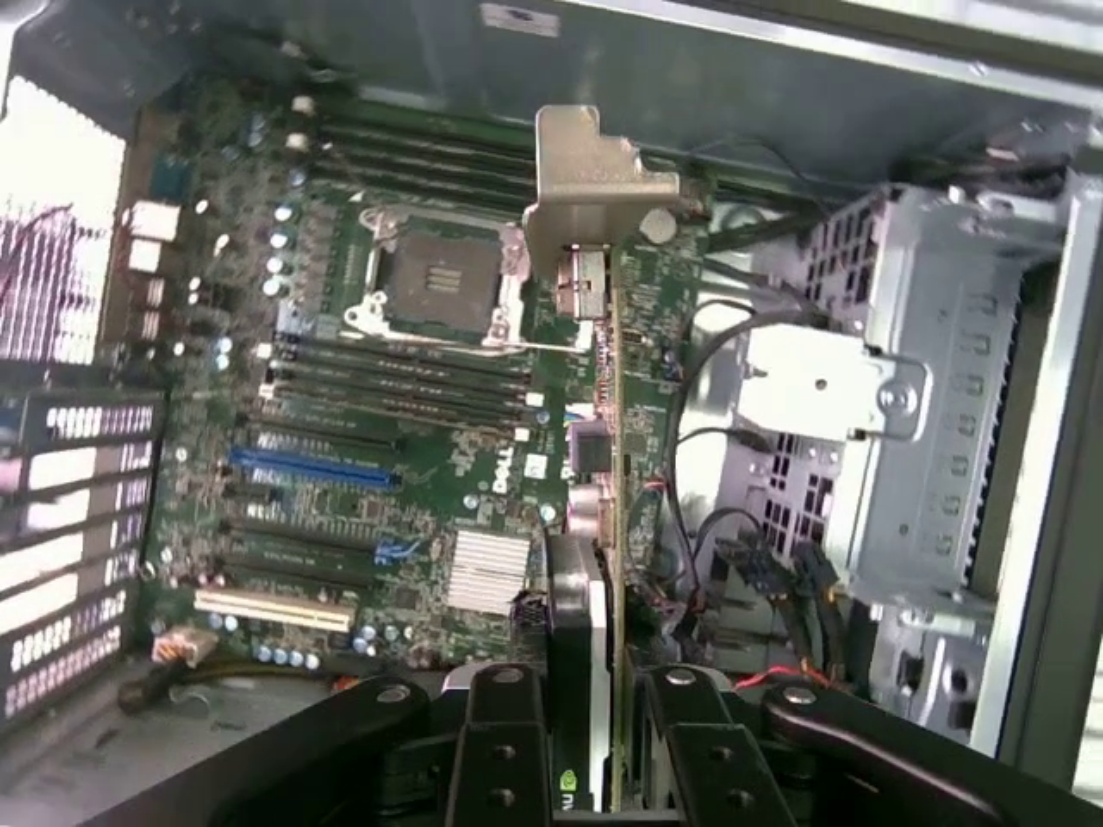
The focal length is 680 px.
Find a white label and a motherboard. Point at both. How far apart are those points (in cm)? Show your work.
White label: pixel (514, 24), depth ~ 27.4 cm
Motherboard: pixel (373, 371), depth ~ 38.1 cm
Gap across the image ~ 15.8 cm
Depth gap = 38.1 - 27.4 = 10.7 cm
Total distance = sqrt(gap across the image**2 + depth gap**2) = sqrt(15.8**2 + 10.7**2) = 19.1 cm
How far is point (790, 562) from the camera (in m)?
0.356
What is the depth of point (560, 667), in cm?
13.0
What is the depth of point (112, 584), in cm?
35.7
